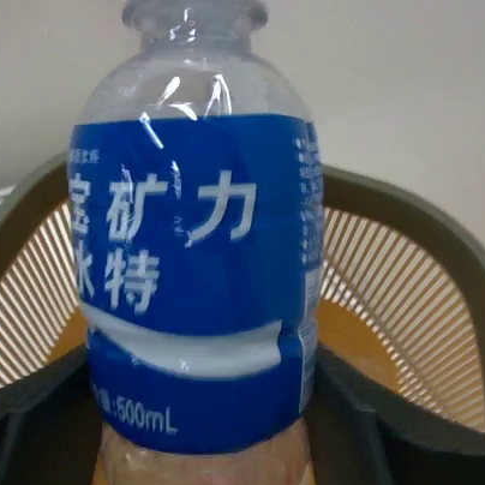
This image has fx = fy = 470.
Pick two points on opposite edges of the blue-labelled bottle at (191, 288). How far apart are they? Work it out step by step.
Actual size ≈ 5.8 cm
Opposite edges: (78, 288), (319, 288)
Size in the image = 319 − 78 = 241 px
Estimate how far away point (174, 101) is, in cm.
9.8
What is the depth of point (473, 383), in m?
0.232
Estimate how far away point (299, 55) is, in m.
0.551
